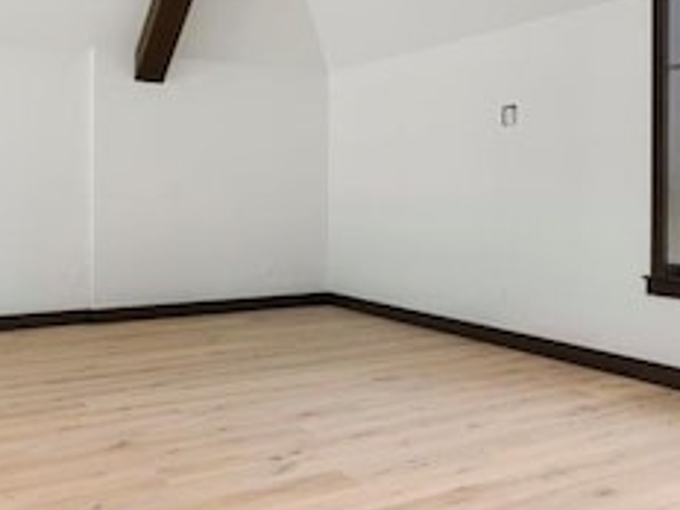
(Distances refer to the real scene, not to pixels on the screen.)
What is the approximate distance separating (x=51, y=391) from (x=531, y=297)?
2.89 metres

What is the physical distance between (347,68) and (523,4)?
7.40 feet

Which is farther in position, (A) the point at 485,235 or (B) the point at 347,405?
(A) the point at 485,235

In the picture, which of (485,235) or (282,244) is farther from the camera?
(282,244)

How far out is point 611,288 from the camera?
465cm

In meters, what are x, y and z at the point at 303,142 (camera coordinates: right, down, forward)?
(-0.33, -1.02, 7.11)

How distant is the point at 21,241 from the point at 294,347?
7.31 feet

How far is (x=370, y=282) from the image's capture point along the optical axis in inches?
266

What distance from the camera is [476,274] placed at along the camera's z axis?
5.62 meters

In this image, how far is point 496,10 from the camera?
515 cm

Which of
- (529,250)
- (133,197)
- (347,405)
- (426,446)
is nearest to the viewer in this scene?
(426,446)

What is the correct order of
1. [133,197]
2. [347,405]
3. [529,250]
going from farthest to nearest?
[133,197], [529,250], [347,405]

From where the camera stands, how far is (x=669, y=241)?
4.37m

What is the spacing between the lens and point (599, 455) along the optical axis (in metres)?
3.30

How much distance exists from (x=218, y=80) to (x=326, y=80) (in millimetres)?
1070

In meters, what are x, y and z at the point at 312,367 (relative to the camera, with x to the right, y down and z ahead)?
(-0.17, 0.64, 4.81)

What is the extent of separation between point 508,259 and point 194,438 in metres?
2.61

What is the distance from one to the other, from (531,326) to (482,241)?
68 centimetres

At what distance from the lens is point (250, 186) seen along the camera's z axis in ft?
22.5

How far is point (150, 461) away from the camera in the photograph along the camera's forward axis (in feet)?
10.5

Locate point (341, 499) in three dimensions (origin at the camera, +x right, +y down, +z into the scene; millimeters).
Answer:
(-1, 819, 2843)

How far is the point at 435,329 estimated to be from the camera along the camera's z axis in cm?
599

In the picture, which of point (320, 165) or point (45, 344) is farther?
point (320, 165)
